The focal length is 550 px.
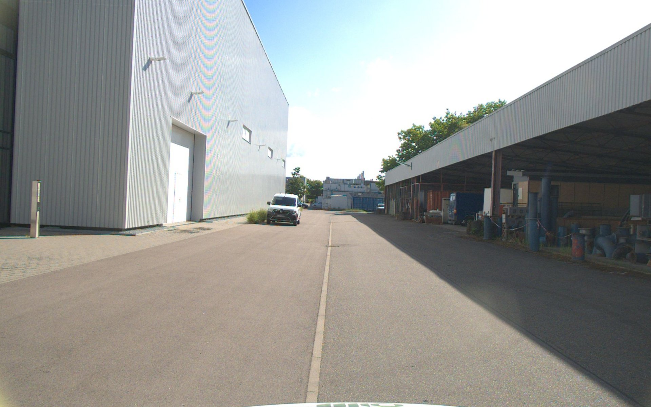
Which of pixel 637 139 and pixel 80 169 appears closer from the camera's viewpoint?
pixel 80 169

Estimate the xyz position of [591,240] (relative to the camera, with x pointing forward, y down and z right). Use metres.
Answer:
(17.31, 1.23, 8.25)

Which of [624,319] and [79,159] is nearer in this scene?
[624,319]

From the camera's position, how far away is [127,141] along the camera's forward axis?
59.9 ft

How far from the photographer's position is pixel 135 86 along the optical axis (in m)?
18.5

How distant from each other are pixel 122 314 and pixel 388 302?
3.92m

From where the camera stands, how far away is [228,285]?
30.6 ft

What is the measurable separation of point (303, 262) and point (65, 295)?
22.8 ft

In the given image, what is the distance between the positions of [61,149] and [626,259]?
1773 centimetres

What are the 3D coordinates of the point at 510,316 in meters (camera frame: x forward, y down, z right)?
(7.51, 1.52, 2.46)

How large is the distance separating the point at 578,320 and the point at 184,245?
11.3 meters

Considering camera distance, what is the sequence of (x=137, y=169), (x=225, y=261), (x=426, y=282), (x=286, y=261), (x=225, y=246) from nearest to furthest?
(x=426, y=282)
(x=225, y=261)
(x=286, y=261)
(x=225, y=246)
(x=137, y=169)

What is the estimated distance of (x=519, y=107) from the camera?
22218mm

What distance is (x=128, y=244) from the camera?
1496 cm

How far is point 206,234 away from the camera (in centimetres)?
2107

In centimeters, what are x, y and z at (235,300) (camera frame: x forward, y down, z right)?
(809, 141, -141)

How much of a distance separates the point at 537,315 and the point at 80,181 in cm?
1564

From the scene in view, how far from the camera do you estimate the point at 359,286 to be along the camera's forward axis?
397 inches

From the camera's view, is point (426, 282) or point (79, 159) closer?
point (426, 282)

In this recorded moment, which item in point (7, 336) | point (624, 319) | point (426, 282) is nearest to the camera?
point (7, 336)

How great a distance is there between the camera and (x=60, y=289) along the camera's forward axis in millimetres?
8001

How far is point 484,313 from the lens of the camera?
302 inches

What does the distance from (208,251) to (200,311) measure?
303 inches
